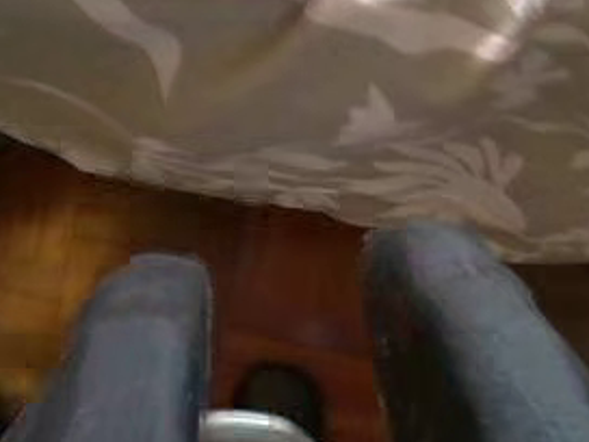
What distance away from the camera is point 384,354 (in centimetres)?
9.3

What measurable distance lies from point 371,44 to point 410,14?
0.023 metres

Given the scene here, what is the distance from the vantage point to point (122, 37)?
380 millimetres

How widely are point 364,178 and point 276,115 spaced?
82 mm

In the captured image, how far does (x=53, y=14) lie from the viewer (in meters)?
0.368

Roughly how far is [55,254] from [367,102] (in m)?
0.443

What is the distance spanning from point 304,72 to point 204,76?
5.4 centimetres

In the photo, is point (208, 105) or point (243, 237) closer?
point (208, 105)

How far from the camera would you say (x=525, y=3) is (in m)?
0.311

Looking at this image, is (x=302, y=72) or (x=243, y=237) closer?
(x=302, y=72)

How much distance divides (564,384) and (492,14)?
273mm

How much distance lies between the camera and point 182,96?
41.1 cm

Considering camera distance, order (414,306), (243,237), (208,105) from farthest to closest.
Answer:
(243,237), (208,105), (414,306)

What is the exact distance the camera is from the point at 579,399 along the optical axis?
0.066 meters

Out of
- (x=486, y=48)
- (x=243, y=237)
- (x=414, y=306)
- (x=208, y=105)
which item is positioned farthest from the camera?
(x=243, y=237)

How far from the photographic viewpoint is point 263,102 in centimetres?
39.4

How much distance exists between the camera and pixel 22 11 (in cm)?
37.0

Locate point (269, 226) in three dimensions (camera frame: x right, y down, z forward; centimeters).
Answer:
(-2.2, 0.5, 72.8)

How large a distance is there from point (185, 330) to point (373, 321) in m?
0.028

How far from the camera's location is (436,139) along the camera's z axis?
0.410 meters

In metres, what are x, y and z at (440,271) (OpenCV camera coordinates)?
(0.014, 0.005, 0.085)

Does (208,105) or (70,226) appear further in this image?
(70,226)

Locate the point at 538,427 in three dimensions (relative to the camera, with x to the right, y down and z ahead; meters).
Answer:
(0.017, 0.015, 0.063)
